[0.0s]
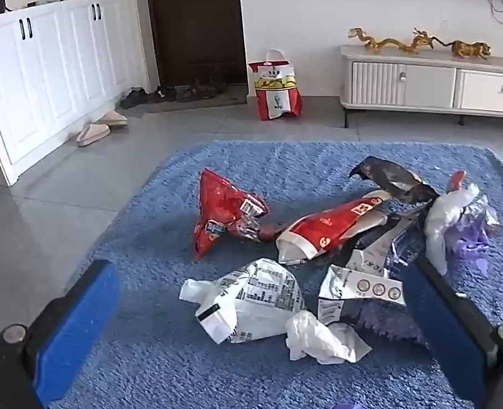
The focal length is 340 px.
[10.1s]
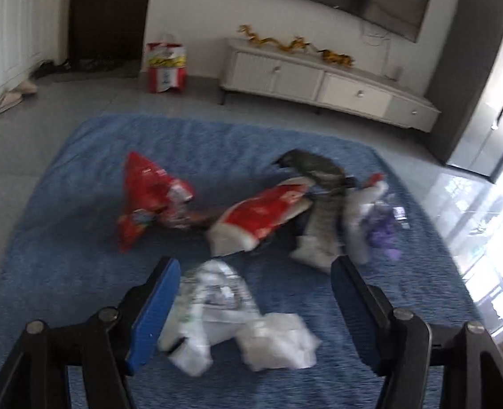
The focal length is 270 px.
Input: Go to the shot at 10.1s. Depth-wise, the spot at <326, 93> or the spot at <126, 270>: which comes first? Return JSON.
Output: {"answer": "spot at <126, 270>"}
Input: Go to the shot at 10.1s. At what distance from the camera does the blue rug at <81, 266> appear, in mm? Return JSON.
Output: {"answer_mm": 252}
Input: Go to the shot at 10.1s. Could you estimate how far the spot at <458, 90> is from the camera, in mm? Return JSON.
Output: {"answer_mm": 1616}
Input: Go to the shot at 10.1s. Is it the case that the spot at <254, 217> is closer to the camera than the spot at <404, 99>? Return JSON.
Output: {"answer": true}
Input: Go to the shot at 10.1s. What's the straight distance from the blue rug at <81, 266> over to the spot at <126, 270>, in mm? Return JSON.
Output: {"answer_mm": 53}
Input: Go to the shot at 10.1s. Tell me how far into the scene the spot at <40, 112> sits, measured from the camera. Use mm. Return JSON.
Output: {"answer_mm": 1280}
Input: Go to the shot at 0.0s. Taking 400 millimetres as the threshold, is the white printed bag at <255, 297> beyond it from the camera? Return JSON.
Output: {"answer": false}
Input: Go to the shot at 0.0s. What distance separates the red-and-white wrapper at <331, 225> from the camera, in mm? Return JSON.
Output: {"answer_mm": 350}
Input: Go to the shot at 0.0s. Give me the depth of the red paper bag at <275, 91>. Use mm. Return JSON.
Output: {"answer_mm": 1847}
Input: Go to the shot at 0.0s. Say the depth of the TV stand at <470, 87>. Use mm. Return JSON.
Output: {"answer_mm": 1474}
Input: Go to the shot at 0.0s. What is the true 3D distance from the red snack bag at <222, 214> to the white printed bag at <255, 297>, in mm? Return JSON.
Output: {"answer_mm": 118}
